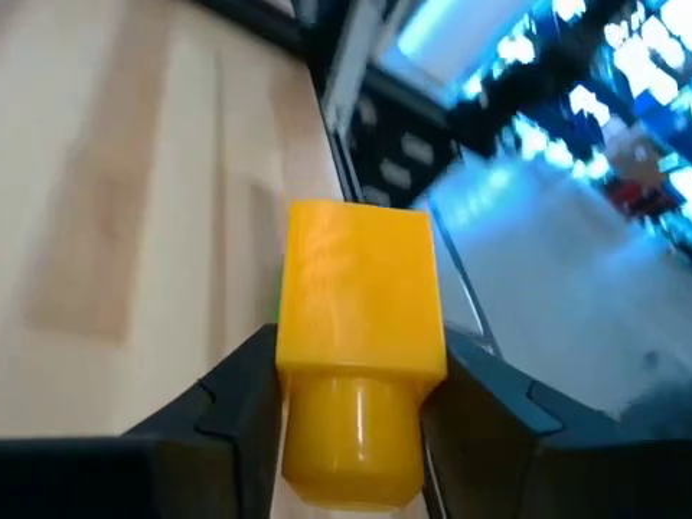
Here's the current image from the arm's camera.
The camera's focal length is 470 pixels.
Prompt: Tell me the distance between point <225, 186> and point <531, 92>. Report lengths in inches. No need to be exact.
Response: 17

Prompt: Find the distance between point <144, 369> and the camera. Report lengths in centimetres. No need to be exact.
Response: 17

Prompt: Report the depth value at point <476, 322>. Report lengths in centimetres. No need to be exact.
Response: 205

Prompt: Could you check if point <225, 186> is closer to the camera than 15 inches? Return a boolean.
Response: true

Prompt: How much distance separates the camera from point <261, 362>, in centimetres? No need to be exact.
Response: 8

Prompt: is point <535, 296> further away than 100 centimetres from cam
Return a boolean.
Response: true

